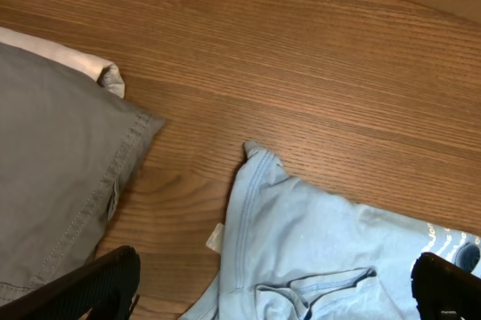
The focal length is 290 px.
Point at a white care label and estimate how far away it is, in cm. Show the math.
Pixel: (215, 243)
Edges: (212, 249), (224, 226)
Size in pixels = sqrt((224 - 212)**2 + (249 - 226)**2) = 26 px
Real size ~ 2.6 cm
Distance = focal length * real size / size in pixels = 290 * 2.6 / 26 = 29.0 cm
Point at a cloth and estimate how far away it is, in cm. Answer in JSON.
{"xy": [322, 252], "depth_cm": 29.3}
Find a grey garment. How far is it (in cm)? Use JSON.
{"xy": [72, 133], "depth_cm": 21.7}
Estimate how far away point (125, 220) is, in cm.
27.9
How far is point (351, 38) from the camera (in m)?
0.33
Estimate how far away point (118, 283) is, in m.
0.08
